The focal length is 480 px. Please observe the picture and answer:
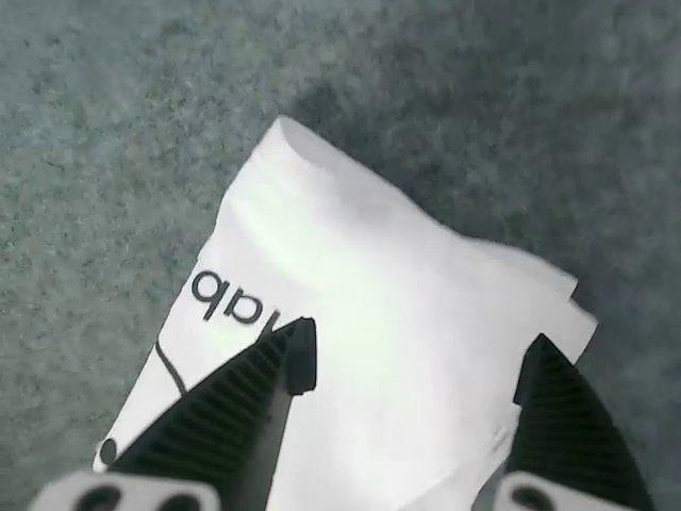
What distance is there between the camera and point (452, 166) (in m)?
0.189

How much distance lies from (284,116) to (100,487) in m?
0.156

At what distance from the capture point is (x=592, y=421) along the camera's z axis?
0.303ft

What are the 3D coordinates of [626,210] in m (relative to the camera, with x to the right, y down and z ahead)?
(0.104, -0.017, 0.181)

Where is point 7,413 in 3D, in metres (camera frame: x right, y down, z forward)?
(-0.165, 0.076, 0.230)

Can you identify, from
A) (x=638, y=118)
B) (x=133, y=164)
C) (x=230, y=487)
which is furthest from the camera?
(x=133, y=164)

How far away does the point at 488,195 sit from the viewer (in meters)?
0.188

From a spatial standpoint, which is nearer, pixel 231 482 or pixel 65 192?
pixel 231 482

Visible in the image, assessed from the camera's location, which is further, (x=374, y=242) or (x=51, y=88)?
(x=51, y=88)

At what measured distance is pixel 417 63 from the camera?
0.188m

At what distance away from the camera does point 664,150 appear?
17.8 cm

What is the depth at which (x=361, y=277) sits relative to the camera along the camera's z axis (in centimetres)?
19.0

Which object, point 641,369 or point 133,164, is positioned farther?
point 133,164

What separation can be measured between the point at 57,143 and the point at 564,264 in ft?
0.727

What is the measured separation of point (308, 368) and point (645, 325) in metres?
0.138

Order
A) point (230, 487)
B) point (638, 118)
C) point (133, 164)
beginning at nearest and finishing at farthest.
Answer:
1. point (230, 487)
2. point (638, 118)
3. point (133, 164)

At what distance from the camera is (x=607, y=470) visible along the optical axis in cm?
8.0

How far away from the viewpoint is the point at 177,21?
0.661ft

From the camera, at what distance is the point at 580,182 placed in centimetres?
18.3

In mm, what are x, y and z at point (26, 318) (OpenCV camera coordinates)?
(-151, 29, 224)

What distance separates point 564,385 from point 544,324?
82 mm

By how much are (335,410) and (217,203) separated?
0.325 feet
